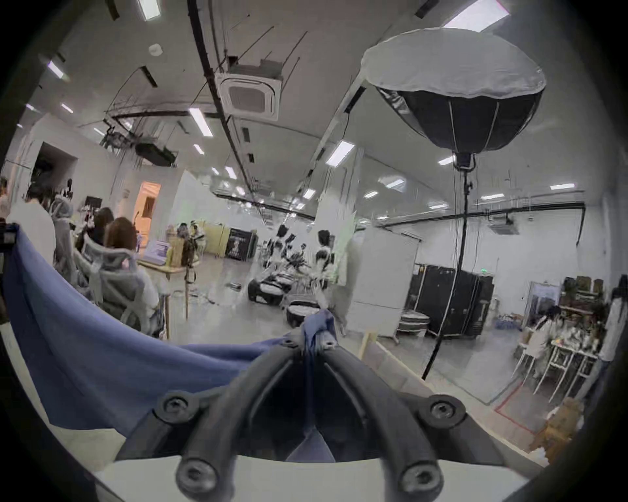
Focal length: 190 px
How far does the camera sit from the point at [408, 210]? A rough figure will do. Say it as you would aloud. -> twenty-three feet
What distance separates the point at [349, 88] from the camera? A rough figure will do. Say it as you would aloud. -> eight feet
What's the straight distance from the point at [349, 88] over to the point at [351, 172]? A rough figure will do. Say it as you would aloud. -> eleven feet
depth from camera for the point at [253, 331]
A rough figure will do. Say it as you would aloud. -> seven feet
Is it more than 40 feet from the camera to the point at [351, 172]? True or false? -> false
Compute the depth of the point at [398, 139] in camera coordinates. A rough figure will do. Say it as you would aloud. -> fifteen feet
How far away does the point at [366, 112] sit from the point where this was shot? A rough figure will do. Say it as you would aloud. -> thirteen feet
